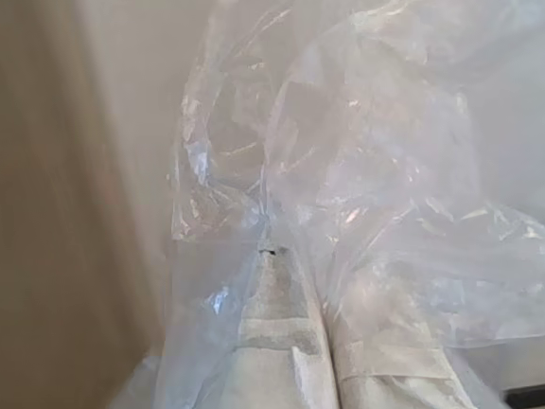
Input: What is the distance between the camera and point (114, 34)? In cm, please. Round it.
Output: 41
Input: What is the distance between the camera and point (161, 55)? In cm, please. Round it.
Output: 43
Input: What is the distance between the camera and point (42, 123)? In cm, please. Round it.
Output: 28
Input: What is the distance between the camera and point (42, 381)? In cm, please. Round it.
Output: 39
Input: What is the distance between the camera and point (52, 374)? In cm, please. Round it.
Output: 39
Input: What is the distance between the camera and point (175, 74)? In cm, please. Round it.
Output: 44
